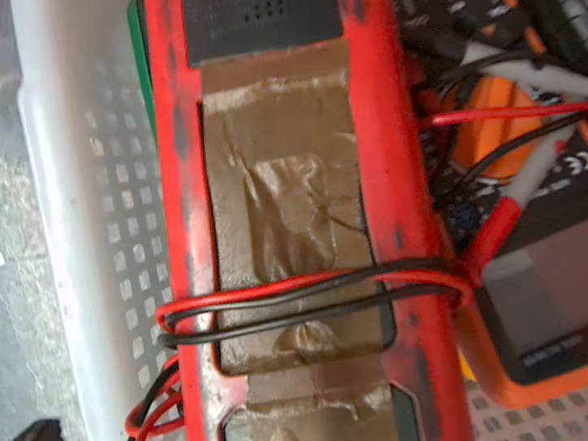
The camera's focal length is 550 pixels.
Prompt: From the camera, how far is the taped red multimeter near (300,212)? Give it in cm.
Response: About 16.9 centimeters

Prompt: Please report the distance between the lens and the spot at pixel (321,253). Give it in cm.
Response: About 16.8 centimeters

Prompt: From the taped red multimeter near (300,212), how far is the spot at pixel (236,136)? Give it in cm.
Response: About 3.0 centimeters

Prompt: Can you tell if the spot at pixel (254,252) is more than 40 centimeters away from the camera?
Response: No

